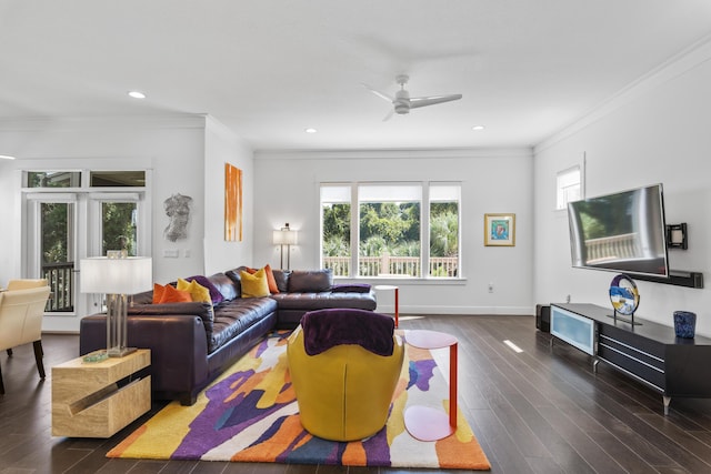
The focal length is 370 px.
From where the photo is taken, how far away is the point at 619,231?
12.5ft

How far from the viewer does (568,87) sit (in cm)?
397

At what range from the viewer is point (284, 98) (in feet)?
14.2

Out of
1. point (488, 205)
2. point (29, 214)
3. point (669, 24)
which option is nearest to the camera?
point (669, 24)

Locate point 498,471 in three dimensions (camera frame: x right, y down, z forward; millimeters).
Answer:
(826, 1356, 2143)

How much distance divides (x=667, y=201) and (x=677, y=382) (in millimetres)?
1684

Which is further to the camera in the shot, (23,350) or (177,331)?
(23,350)

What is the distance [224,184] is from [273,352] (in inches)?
107

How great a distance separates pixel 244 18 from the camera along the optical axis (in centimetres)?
275

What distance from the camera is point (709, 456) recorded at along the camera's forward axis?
7.54 ft

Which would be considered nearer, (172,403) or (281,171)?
(172,403)

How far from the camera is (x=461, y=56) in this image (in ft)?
10.8

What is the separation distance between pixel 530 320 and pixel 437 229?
86.0 inches

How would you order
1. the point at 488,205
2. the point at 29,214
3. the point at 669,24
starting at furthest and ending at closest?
the point at 488,205, the point at 29,214, the point at 669,24

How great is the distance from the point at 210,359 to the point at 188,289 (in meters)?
0.98

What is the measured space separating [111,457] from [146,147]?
4.09m

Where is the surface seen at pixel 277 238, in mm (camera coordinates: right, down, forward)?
(-1381, 20, 6531)

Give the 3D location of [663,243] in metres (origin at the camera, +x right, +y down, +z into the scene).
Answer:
(2.69, 0.06, 3.24)

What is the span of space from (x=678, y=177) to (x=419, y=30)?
2718 mm

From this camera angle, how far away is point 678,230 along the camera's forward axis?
336 centimetres

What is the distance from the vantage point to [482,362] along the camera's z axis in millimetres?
4047

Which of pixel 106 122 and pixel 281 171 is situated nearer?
pixel 106 122

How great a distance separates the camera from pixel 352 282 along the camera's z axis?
269 inches
